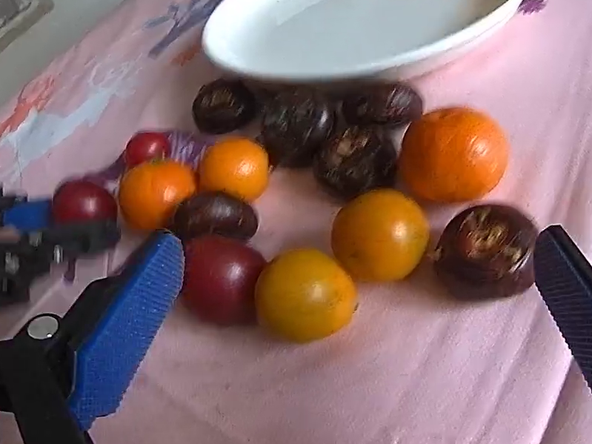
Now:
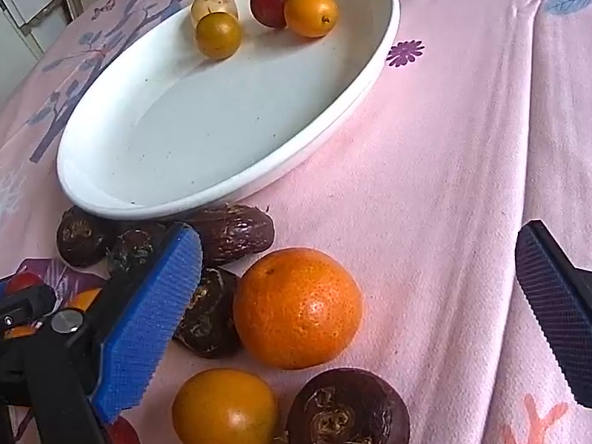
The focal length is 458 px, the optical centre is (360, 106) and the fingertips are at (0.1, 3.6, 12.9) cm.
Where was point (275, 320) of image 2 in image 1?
[448, 148]
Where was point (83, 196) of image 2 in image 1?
[237, 64]
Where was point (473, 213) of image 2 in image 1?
[589, 117]
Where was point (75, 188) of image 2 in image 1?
[227, 59]
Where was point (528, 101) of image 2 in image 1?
out of view
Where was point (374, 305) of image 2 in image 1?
[509, 170]
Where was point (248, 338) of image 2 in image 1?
[418, 165]
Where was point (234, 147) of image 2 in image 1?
[386, 44]
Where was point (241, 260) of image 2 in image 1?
[399, 123]
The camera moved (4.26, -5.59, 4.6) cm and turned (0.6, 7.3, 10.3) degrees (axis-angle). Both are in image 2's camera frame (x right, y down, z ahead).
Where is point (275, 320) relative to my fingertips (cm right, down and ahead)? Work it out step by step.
Match in image 1: (448, 148)
Lens distortion: too large to triangulate
Depth by eye ≈ 13.7 cm
Right of the camera ≈ -2.8 cm
Down from the camera ≈ 7.0 cm
Offset = (right, down, depth) - fingertips = (-2.8, 7.0, 13.7) - (0.1, 3.6, 12.9) = (-2.9, 3.4, 0.8) cm
Between the fingers? no
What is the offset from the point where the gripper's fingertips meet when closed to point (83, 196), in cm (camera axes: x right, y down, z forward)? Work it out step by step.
Match in image 1: (237, 64)
Lens distortion: too large to triangulate
Depth by eye ≈ 22.3 cm
Right of the camera ≈ -15.8 cm
Down from the camera ≈ 5.1 cm
Offset = (right, down, depth) - fingertips = (-15.8, 5.1, 22.3) - (0.1, 3.6, 12.9) = (-15.9, 1.5, 9.4) cm
Between the fingers? no
